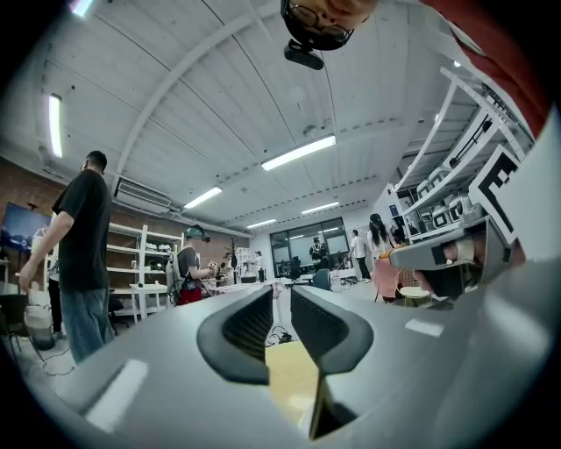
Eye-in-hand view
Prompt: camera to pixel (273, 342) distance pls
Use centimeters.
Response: 97.2 centimeters

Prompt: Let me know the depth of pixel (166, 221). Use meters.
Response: 3.147 meters

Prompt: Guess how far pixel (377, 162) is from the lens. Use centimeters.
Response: 263.1 centimeters

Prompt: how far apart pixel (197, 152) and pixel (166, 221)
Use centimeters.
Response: 261.4 centimeters

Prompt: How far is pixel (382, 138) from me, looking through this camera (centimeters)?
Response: 192.5 centimeters

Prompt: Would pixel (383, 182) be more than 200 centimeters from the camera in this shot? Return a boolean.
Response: True

